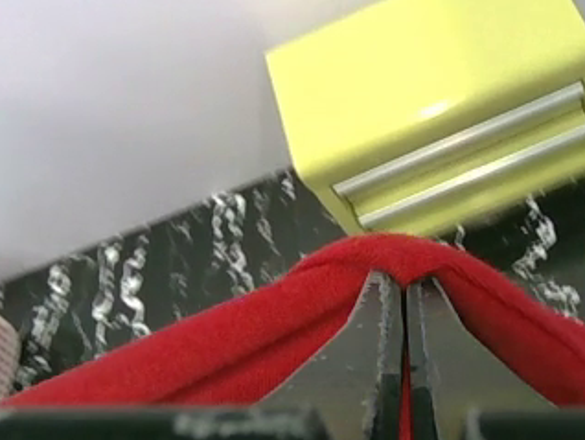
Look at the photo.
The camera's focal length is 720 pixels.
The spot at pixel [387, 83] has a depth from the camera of 0.622 m.
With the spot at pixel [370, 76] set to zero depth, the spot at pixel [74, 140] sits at 0.170 m.
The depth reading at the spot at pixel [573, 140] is 0.658 m.
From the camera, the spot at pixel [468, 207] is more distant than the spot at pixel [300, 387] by 0.632 m.
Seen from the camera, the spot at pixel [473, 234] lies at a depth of 0.729 m.
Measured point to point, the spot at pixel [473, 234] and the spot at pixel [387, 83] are 0.201 m apart.
